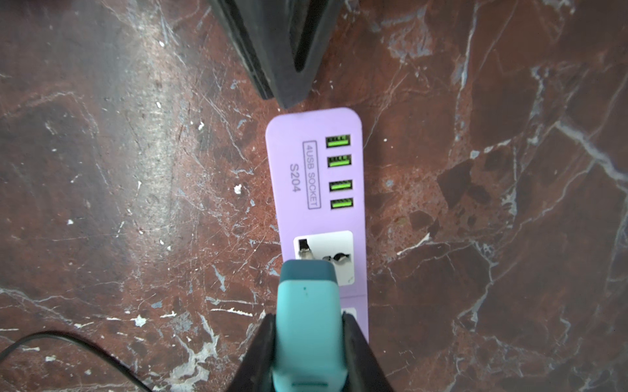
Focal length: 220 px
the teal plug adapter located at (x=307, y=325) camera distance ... 8.2cm
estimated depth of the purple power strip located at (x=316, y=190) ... 11.5cm
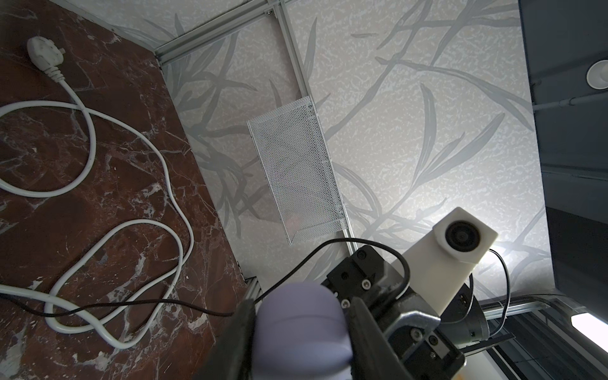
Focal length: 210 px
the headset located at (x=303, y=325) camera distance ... 7.3cm
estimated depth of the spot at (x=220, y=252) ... 61.6cm
